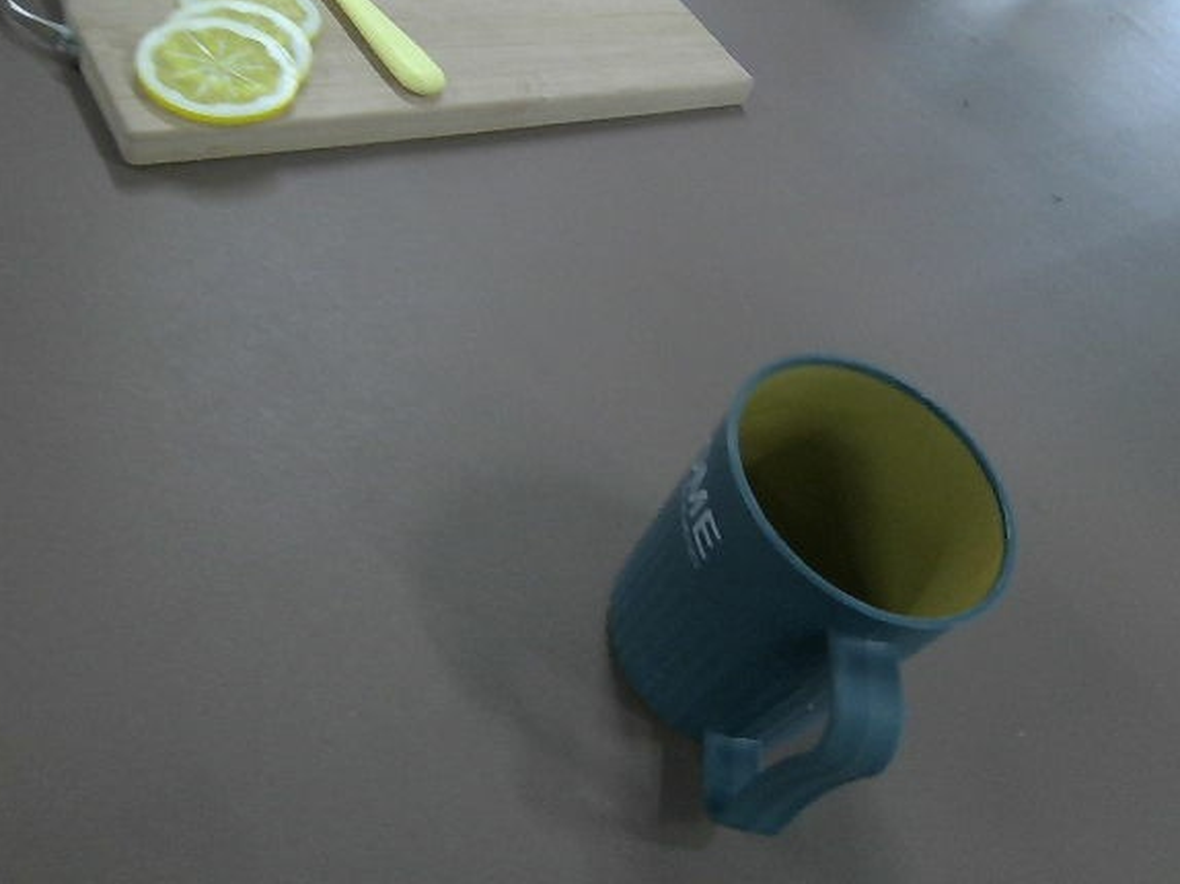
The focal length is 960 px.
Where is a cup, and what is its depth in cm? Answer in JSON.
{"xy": [808, 574], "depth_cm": 21.5}
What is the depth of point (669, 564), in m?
0.26
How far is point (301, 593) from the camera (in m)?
0.28
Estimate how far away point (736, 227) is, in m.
0.46
